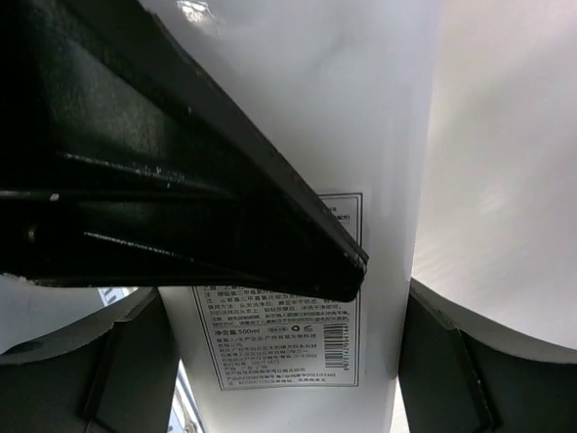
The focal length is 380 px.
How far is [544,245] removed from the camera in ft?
0.749

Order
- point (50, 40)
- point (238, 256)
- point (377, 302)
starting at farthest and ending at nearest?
point (377, 302), point (238, 256), point (50, 40)

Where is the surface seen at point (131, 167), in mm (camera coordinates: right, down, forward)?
(-31, -9, 75)

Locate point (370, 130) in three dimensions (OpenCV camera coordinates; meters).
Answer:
(0.018, -0.018, 0.082)

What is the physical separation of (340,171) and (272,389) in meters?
0.078

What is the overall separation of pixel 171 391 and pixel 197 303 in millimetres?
34

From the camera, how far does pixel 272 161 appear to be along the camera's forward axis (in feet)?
0.240

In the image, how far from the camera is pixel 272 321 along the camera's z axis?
0.362 ft

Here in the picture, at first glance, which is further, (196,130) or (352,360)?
(352,360)

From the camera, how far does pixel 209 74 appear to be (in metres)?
0.079

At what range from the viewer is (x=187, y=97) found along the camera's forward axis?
0.207 feet

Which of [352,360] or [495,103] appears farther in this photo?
[495,103]

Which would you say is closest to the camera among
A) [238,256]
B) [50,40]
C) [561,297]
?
[50,40]

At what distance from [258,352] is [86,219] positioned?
63 mm

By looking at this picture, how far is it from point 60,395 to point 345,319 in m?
0.071

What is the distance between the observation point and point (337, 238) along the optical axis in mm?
79

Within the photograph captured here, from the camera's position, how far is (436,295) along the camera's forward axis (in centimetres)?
11.0

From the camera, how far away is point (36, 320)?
52.4cm

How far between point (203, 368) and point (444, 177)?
0.668ft

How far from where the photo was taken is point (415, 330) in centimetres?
10.8

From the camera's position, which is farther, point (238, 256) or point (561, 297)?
point (561, 297)

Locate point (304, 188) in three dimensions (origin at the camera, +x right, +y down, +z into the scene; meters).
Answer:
(0.003, -0.006, 0.077)

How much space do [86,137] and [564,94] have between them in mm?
257
